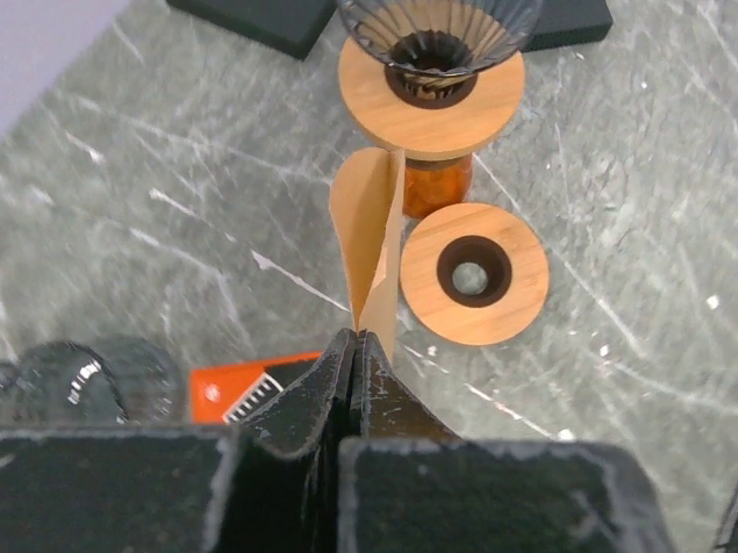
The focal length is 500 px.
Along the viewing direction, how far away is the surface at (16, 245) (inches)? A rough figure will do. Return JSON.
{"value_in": 18}
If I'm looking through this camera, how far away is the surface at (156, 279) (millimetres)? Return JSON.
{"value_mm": 437}
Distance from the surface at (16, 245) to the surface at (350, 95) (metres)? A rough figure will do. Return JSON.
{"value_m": 0.34}
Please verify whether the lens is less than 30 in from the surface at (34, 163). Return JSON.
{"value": true}
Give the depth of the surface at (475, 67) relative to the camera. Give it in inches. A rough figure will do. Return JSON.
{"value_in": 11}
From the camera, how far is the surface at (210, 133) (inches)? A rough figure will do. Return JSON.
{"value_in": 19}
